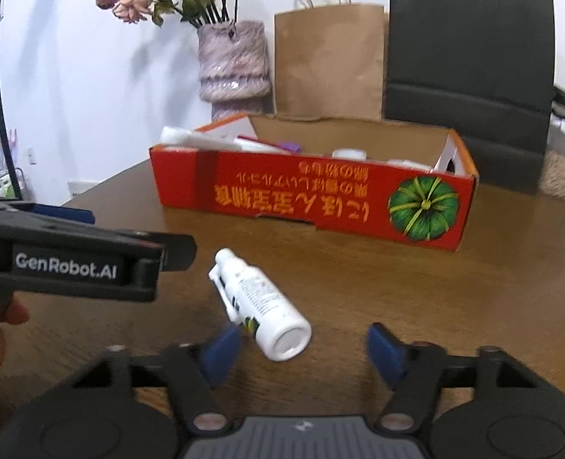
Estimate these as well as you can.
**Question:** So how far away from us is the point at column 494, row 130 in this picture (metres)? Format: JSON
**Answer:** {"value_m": 0.363}

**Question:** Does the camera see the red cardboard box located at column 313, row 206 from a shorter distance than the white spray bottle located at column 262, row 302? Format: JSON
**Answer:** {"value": false}

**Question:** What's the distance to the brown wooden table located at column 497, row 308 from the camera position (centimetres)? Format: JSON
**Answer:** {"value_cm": 18.2}

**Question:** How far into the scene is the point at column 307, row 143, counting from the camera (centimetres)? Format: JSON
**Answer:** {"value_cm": 48.8}

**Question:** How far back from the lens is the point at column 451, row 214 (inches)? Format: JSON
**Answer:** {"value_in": 9.0}

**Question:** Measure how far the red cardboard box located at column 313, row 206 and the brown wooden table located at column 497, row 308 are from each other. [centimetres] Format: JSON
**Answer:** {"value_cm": 17.4}

